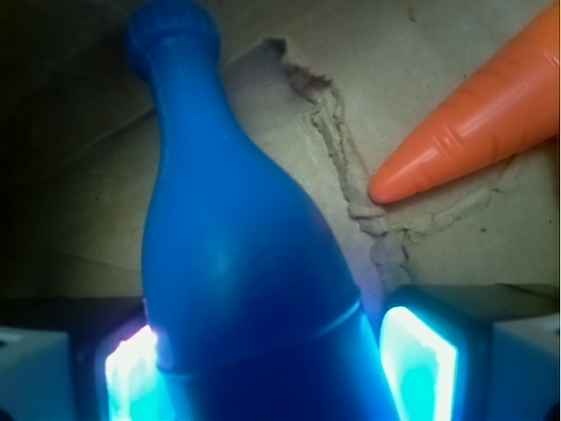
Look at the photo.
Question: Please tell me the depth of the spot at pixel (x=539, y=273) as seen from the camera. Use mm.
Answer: 87

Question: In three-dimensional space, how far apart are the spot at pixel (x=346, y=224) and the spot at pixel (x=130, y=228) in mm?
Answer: 73

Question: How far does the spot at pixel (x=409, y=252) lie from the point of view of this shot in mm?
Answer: 91

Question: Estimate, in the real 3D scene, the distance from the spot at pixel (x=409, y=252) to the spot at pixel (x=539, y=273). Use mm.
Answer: 46

